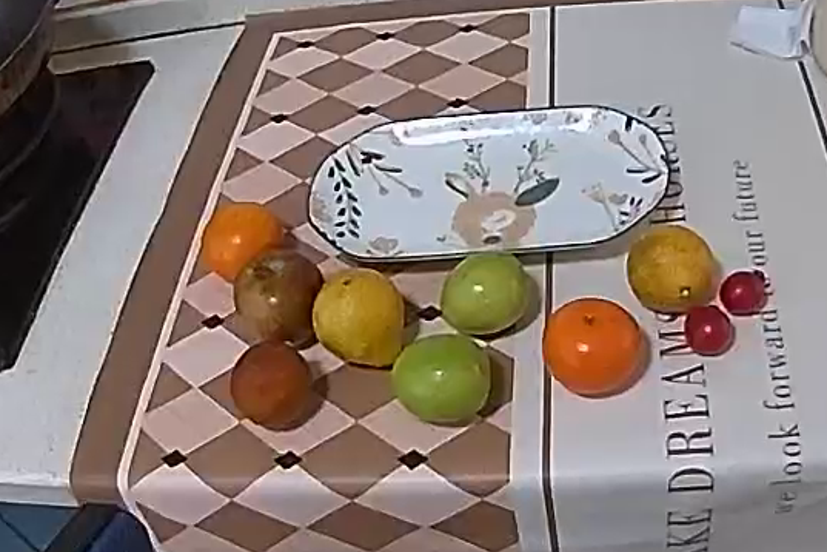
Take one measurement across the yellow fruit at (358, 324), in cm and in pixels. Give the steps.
Real size ≈ 6.2 cm
Edge pixels: (358, 270), (358, 364)
Apparent size = 364 - 270 = 94 px
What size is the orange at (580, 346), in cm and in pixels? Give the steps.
Real size ≈ 6.6 cm
Edge pixels: (542, 346), (647, 346)
Apparent size = 647 - 542 = 105 px
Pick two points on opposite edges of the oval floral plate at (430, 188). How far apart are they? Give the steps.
Real size ≈ 28.2 cm
Edge pixels: (310, 197), (669, 170)
Apparent size = sqrt((669 - 310)^2 + (197 - 170)^2) = 360 px
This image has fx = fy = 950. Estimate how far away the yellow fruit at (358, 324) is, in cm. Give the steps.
Depth = focal length * real size / apparent size = 950 * 6.2 / 94 = 62.7 cm
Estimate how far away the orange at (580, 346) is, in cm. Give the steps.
Depth = focal length * real size / apparent size = 950 * 6.6 / 105 = 59.7 cm
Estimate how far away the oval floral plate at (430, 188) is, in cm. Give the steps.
Depth = focal length * real size / apparent size = 950 * 28.2 / 360 = 74.4 cm
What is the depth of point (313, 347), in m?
0.659
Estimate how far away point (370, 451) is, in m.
0.595
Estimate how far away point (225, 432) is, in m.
0.613
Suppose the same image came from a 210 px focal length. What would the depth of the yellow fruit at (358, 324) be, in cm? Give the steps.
Depth = focal length * real size / apparent size = 210 * 6.2 / 94 = 13.9 cm
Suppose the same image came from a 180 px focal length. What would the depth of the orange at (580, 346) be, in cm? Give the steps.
Depth = focal length * real size / apparent size = 180 * 6.6 / 105 = 11.3 cm
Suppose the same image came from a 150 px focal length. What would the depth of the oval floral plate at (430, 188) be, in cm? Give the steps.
Depth = focal length * real size / apparent size = 150 * 28.2 / 360 = 11.8 cm
